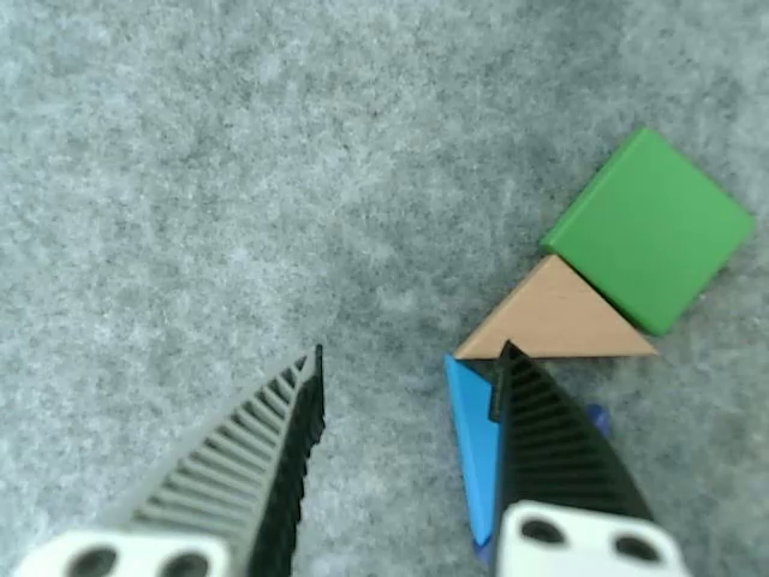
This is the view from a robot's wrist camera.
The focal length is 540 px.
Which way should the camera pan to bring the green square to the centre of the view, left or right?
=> Right.
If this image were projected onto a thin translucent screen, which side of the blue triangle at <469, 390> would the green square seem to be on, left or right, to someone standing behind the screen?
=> Left.
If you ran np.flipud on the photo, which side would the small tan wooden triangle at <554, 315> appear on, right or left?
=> Right.
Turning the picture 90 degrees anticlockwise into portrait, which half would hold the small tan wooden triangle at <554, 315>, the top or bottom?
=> Top.
